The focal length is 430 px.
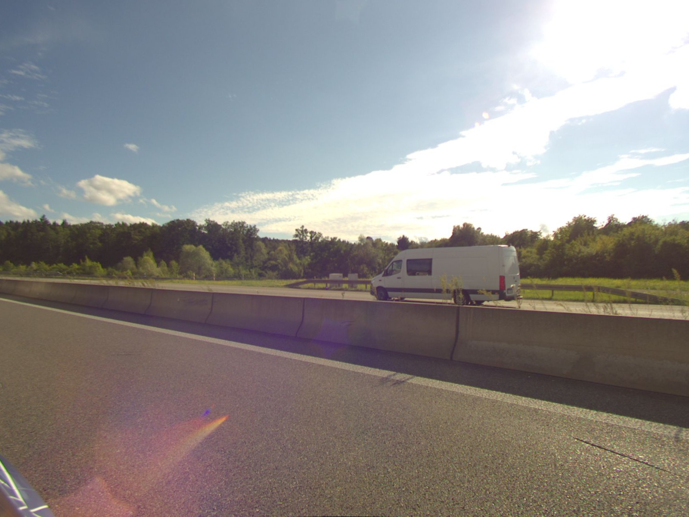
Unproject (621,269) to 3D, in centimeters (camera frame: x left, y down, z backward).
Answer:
(-2938, 110, -4553)

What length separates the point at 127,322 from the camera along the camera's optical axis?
1157cm

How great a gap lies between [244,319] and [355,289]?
2061 centimetres

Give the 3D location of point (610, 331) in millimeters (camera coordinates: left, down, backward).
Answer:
(-3273, 878, -5287)

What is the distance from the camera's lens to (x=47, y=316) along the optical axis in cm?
1328

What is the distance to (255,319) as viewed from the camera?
9861 mm

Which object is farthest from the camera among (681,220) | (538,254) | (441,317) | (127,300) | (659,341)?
(681,220)

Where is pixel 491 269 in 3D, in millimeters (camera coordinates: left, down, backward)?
(-6056, 429, -17680)

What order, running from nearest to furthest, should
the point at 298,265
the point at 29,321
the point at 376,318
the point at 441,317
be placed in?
the point at 441,317 < the point at 376,318 < the point at 29,321 < the point at 298,265

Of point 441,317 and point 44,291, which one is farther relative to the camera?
point 44,291

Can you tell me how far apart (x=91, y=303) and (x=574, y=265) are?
18231 mm

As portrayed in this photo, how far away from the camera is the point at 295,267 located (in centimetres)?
7307

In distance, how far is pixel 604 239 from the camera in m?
50.4

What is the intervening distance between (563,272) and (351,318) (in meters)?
11.2

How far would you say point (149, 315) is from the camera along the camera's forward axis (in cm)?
1301

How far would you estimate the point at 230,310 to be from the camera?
10680 mm

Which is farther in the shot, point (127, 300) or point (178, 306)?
point (127, 300)

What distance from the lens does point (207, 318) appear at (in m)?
11.1

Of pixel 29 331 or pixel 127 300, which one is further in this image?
pixel 127 300

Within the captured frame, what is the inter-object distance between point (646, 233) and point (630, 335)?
44.4 m

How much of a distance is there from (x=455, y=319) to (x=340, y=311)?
94.8 inches

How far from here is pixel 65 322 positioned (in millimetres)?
11871

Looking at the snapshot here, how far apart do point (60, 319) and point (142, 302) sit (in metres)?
2.25
